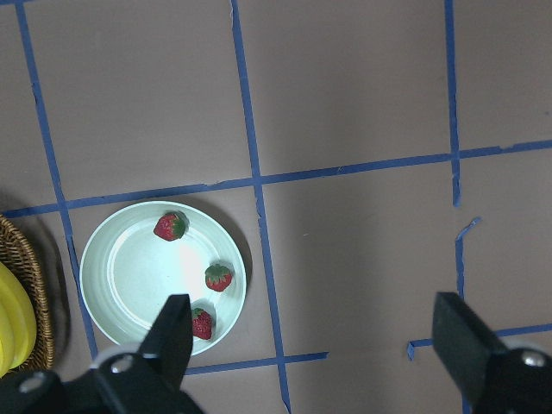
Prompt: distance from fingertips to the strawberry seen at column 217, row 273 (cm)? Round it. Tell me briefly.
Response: Something like 32 cm.

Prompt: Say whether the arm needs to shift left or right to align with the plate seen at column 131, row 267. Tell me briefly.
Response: Pretty sure it's left.

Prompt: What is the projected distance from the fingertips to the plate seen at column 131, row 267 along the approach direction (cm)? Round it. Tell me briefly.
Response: About 31 cm.

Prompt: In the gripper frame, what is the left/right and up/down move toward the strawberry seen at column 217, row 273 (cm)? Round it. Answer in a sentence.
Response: Move the gripper 9 cm to the left and 10 cm down.

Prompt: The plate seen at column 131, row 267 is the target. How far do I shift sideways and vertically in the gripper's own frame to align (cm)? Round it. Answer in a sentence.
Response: It's 20 cm to the left and 11 cm down in the gripper's frame.

